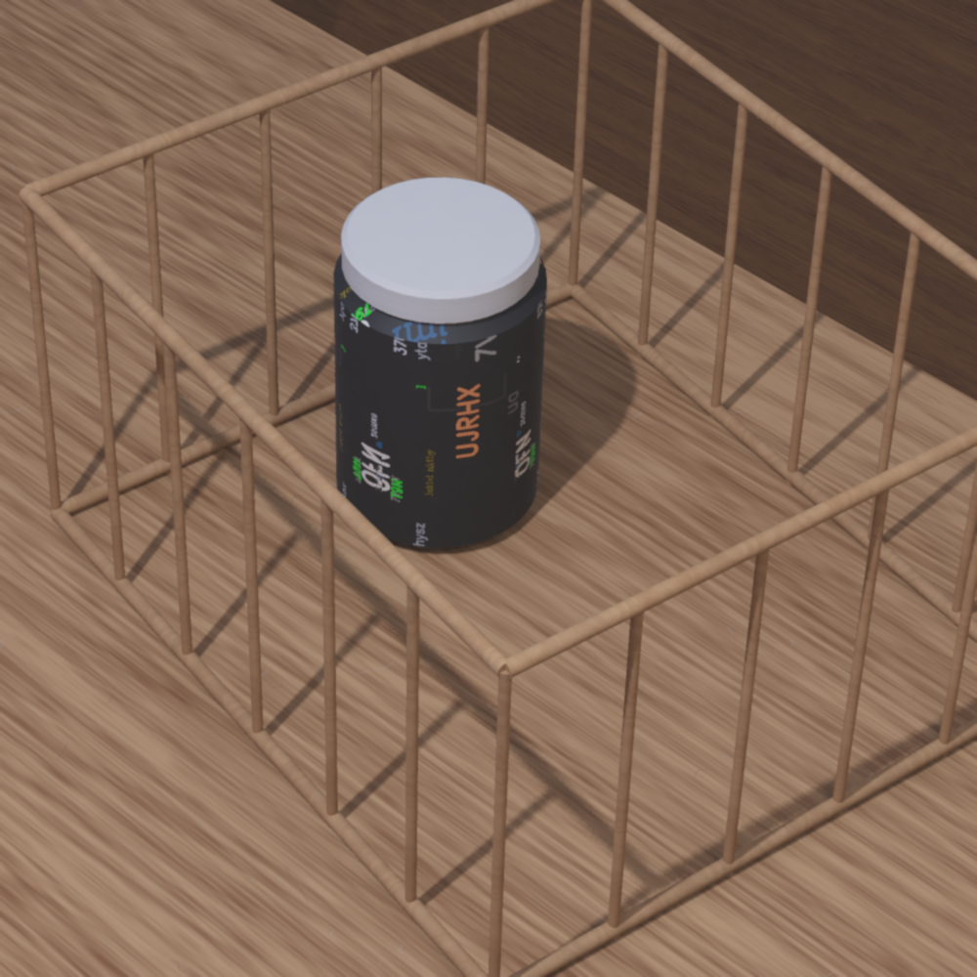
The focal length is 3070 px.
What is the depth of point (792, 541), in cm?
118.0
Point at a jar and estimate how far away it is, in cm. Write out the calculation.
Pixel: (439, 361)
Endpoints: (440, 178), (440, 547)
Size in pixels = 547 - 178 = 369 px
True size ≈ 13.9 cm
Distance = focal length × true size / size in pixels = 3070 × 13.9 / 369 = 115.6 cm
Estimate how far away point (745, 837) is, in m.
1.066
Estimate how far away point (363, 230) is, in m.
1.114
